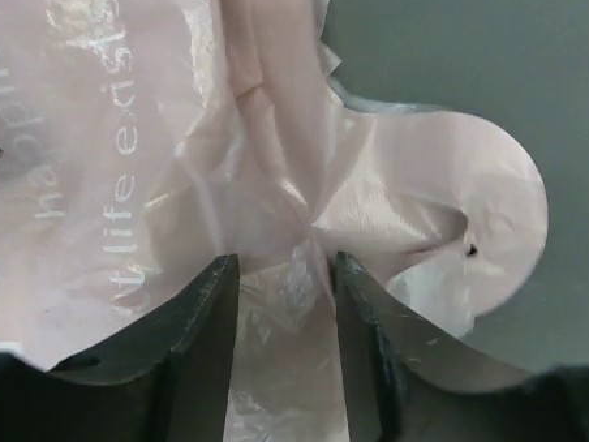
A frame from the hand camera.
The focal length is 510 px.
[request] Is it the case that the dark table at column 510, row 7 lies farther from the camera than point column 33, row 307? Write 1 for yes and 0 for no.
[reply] 0
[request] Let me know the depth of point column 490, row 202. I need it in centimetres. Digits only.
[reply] 12.8
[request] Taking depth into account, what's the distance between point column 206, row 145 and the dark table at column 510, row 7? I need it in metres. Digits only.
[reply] 0.087
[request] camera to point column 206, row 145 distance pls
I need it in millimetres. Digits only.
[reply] 147
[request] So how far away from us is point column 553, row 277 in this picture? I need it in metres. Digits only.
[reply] 0.137
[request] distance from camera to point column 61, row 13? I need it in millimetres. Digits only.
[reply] 154
